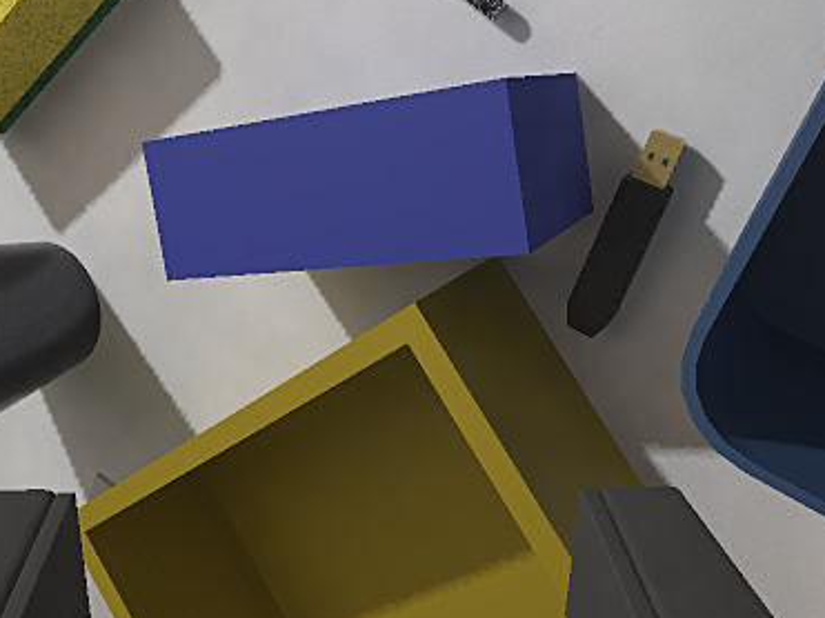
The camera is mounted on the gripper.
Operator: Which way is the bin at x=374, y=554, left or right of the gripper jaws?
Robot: Right.
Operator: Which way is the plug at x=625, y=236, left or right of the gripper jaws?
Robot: Right.
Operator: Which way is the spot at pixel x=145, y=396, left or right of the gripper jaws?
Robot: Left.
